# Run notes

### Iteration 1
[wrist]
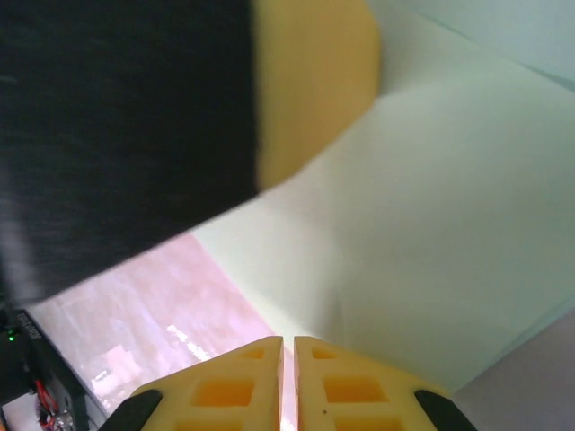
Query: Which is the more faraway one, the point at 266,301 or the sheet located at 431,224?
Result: the point at 266,301
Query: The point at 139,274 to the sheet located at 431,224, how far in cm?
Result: 13.2 cm
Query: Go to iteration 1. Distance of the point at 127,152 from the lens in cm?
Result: 3.1 cm
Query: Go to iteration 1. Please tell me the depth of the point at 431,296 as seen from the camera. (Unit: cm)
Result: 7.6 cm

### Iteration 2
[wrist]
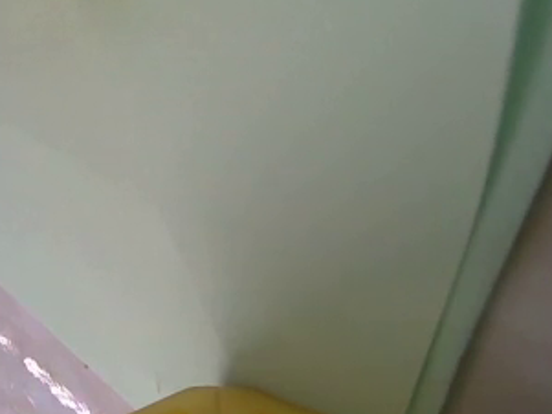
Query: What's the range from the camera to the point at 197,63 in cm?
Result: 7.8 cm
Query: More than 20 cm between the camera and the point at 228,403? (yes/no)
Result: no

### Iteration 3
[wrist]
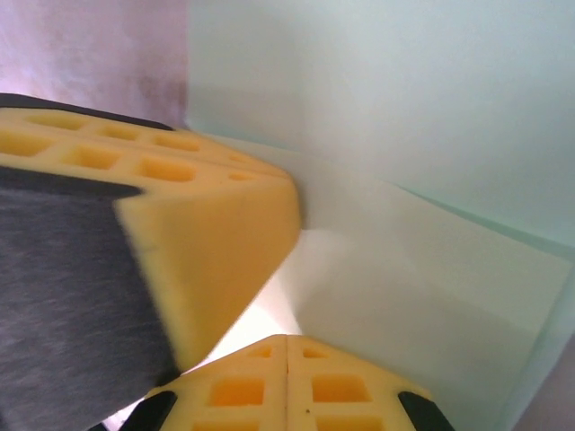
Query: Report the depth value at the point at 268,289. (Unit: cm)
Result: 9.7 cm
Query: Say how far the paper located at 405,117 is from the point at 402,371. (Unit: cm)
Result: 5.4 cm
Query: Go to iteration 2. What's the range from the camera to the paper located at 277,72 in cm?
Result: 7.2 cm
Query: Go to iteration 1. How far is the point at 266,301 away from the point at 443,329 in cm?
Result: 5.3 cm

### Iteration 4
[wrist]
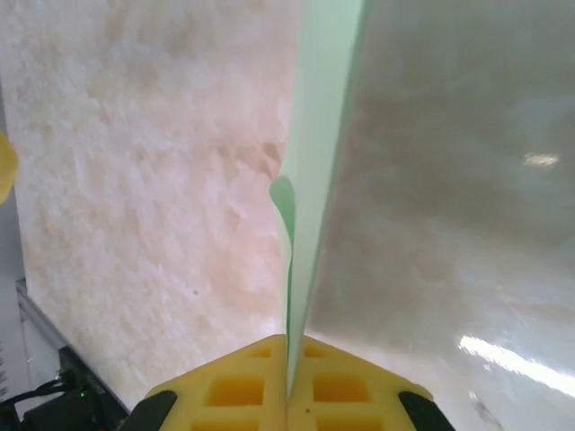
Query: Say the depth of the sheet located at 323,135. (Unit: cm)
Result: 15.6 cm
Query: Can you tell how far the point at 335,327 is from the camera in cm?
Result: 16.9 cm
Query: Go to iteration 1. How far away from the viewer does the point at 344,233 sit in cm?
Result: 8.6 cm

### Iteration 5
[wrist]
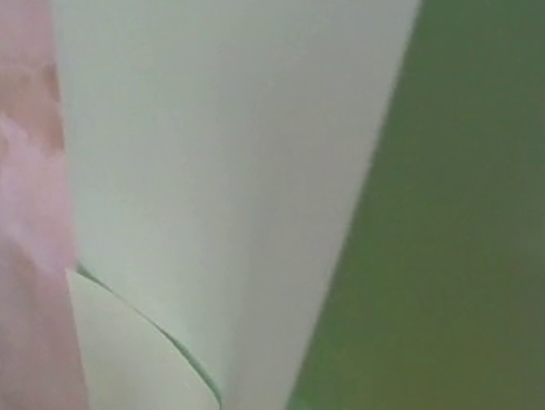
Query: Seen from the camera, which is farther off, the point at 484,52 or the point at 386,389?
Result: the point at 386,389

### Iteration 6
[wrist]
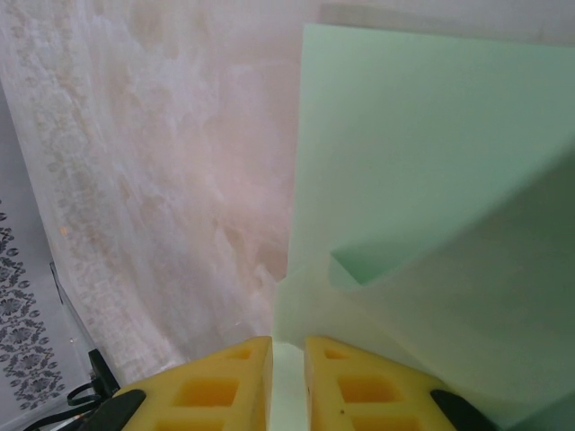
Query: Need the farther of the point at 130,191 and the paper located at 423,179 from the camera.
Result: the point at 130,191
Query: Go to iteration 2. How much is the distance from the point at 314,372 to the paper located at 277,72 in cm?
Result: 3.4 cm
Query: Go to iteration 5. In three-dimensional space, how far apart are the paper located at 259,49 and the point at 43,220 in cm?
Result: 7.1 cm
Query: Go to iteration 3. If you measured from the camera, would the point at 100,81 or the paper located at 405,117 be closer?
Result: the paper located at 405,117
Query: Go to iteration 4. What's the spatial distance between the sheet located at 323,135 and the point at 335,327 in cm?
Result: 9.0 cm
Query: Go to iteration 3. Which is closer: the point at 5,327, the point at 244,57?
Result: the point at 5,327
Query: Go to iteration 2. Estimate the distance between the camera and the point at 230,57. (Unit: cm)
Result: 7.5 cm
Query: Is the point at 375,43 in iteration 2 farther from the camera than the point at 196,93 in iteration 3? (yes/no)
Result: no
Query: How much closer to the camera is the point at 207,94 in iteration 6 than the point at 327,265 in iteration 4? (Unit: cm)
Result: 6.9 cm
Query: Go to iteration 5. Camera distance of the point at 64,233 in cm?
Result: 13.9 cm
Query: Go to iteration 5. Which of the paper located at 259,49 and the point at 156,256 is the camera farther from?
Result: the point at 156,256
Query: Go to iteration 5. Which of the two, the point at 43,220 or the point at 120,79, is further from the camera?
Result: the point at 43,220
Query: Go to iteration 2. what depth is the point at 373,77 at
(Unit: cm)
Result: 6.6 cm
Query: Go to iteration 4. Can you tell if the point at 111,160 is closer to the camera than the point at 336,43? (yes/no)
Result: no
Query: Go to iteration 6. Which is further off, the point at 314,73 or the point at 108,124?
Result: the point at 108,124
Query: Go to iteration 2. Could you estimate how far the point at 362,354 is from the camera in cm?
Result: 7.7 cm
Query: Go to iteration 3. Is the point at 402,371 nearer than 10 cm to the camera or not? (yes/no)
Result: yes
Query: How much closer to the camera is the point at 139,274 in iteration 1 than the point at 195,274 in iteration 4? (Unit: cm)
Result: 7.9 cm
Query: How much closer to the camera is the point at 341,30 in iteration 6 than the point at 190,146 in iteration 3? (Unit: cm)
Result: 2.0 cm
